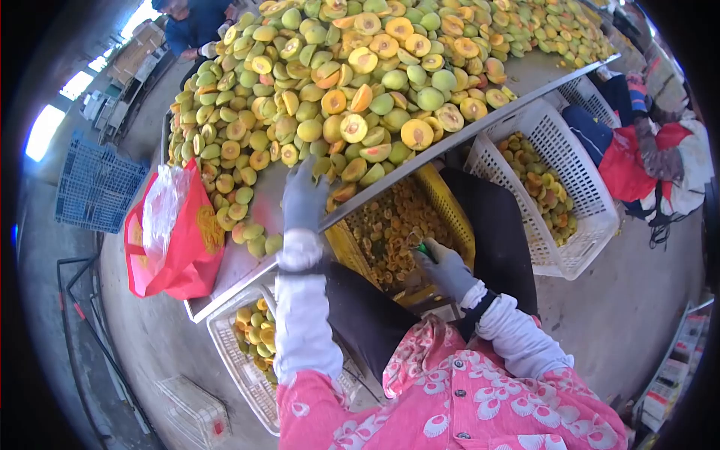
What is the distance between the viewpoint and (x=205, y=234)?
0.432 meters

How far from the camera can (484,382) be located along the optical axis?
0.796 feet

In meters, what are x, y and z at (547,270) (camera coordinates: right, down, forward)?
(0.563, 0.112, 0.564)

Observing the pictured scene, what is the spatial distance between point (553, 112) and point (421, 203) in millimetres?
625

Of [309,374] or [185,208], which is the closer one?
[309,374]

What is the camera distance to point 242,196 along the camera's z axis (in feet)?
1.738

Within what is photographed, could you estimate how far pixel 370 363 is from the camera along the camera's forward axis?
1.528 feet

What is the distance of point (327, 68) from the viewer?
1.329ft

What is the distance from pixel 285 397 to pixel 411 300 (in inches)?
17.31

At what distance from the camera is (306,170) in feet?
1.258

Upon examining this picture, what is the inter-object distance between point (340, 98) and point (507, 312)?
0.537 m

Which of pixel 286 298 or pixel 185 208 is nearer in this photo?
pixel 286 298

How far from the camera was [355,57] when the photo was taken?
0.397 metres

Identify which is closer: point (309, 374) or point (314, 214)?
point (309, 374)

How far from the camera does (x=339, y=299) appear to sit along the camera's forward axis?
1.610ft

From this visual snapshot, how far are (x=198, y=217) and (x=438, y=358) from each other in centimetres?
61.2

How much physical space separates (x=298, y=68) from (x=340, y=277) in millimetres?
506

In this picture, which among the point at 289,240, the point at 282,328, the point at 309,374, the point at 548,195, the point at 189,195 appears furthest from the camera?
the point at 548,195

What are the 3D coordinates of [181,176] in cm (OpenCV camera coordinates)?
(-43.4, -13.5, 38.9)

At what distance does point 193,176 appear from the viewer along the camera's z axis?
40.6 cm

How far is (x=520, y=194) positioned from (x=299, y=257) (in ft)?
1.902

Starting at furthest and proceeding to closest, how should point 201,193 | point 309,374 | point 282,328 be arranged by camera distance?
point 201,193 > point 282,328 > point 309,374

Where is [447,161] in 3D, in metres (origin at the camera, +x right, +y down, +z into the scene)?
(0.311, -0.292, 0.849)
